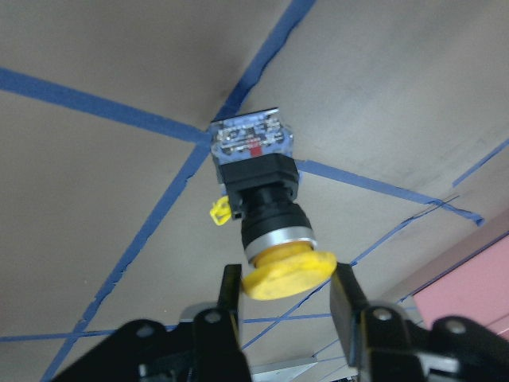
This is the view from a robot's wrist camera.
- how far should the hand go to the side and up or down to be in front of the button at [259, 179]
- The offset is 0.5 inches left and 1.7 inches up.
